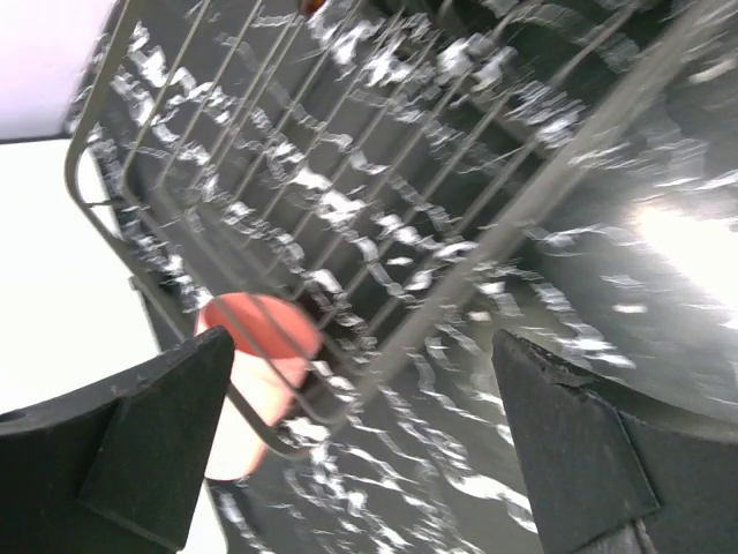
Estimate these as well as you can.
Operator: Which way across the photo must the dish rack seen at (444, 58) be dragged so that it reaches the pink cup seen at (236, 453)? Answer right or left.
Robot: Left.
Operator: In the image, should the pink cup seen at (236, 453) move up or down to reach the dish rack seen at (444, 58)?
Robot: Up.
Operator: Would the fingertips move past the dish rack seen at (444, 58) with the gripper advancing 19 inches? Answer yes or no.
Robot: Yes.
